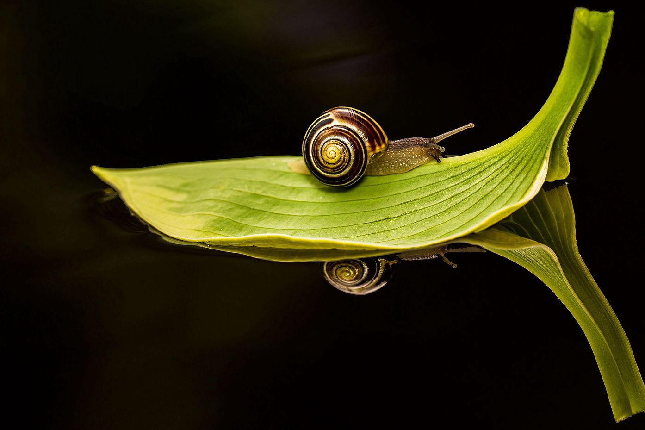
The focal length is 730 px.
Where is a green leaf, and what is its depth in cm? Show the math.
Position in the image: (373, 201)
Edges: (158, 230), (566, 138)
Apparent span = sqrt((566 - 158)^2 + (230 - 138)^2) = 418 px
Real span: about 9.4 cm
Depth = focal length * real span / apparent span = 730 * 9.4 / 418 = 16.4 cm
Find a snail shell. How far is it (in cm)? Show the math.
Position in the image: (342, 146)
Edges: (309, 170), (376, 121)
Apparent span = sqrt((376 - 309)^2 + (170 - 121)^2) = 83 px
Real span: about 1.9 cm
Depth = focal length * real span / apparent span = 730 * 1.9 / 83 = 16.7 cm
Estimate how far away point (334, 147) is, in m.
0.17
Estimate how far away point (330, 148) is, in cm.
16.5
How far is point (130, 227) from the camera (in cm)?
16.9
